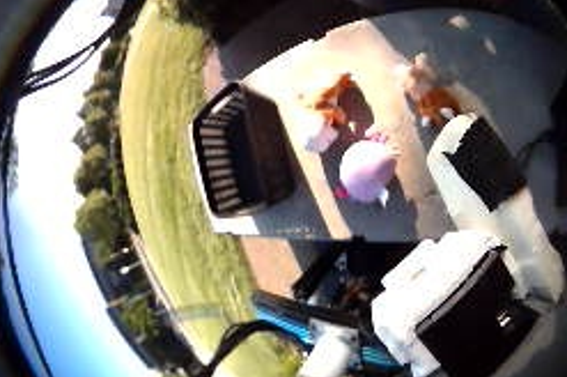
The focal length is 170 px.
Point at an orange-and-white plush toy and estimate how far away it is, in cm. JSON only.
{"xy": [439, 106], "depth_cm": 23.9}
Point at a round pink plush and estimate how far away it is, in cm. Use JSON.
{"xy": [370, 164], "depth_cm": 31.8}
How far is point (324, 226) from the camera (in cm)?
52.9
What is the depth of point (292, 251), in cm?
137.9
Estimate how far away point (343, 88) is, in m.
0.356
